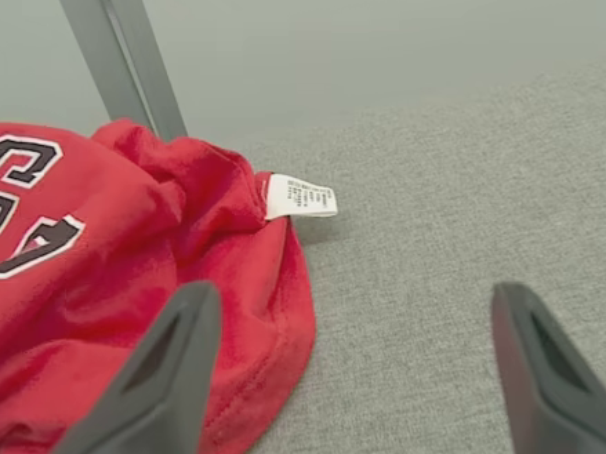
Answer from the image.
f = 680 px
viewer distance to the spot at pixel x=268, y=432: 22.5 cm
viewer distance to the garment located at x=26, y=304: 21.6 cm
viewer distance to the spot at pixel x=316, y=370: 24.3 cm
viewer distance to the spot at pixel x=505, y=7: 69.6 cm
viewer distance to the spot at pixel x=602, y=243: 27.3 cm
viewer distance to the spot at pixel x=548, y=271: 26.5 cm
